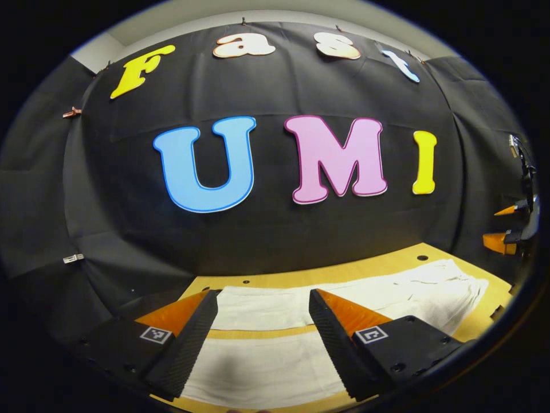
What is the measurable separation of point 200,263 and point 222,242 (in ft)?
0.522

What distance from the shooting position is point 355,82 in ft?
1.590

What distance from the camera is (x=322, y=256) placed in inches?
25.28

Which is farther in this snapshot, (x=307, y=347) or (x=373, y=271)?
(x=373, y=271)

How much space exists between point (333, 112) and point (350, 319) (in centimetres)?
61.6

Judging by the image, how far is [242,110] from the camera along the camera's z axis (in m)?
0.487

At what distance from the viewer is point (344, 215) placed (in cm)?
58.9

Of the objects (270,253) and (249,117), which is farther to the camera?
(270,253)

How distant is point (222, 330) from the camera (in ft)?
1.227

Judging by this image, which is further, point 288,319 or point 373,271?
point 373,271

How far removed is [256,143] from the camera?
508 millimetres

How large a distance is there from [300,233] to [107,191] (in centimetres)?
75.6

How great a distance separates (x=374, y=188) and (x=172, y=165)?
2.201 feet

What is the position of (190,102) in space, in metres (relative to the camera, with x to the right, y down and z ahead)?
(-0.269, -0.388, 0.463)

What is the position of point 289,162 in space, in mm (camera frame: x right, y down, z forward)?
(44, -149, 527)

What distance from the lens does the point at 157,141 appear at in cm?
47.2

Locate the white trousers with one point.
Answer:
(265, 367)

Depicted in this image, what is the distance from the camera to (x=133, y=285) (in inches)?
20.85
